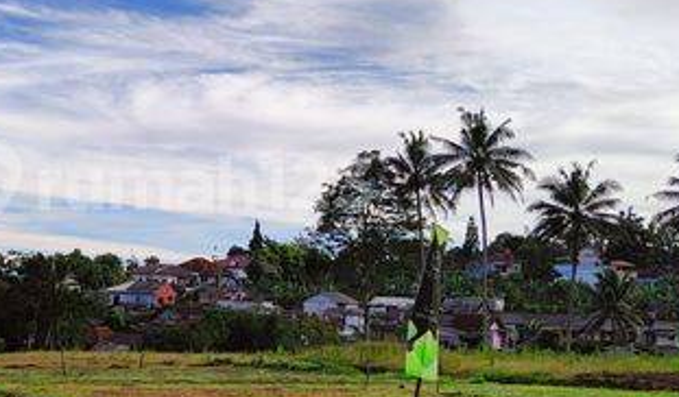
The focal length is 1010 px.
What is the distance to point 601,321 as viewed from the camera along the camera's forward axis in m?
69.9

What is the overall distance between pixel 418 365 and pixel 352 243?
58658 mm

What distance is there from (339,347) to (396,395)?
22.6 metres

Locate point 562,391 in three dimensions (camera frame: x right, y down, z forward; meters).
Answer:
(7.87, 7.00, 38.79)

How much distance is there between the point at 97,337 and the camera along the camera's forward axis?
2857 inches

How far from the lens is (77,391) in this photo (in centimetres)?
3269

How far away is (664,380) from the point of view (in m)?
42.5

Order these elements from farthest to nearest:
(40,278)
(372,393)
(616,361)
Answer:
(40,278)
(616,361)
(372,393)

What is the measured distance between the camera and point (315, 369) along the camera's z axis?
165ft

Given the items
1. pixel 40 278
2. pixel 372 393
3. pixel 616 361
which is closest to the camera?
pixel 372 393

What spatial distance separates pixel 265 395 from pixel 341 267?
4558 centimetres

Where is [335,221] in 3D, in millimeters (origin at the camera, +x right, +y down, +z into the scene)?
(-455, 1684, 74636)

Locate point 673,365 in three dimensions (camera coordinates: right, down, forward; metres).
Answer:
(14.13, 7.21, 47.10)

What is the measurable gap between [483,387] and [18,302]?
36983mm

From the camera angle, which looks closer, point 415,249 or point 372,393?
point 372,393

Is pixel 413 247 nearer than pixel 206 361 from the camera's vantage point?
No

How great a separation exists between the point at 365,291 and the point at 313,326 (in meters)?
8.87

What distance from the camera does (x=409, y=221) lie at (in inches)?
2806

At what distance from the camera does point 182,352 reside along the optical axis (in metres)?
64.4

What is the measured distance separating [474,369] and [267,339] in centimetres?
2275

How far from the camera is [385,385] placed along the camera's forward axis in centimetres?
4095

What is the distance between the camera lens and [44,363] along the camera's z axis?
49964mm

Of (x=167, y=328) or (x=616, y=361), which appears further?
(x=167, y=328)
